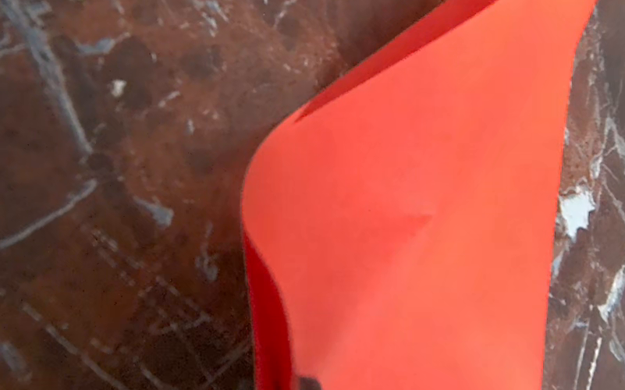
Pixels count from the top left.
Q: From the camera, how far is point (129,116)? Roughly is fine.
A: 0.08 m
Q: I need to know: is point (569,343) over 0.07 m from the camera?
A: Yep
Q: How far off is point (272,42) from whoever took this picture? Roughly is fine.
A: 0.10 m
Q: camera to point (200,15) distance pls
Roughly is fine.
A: 0.09 m
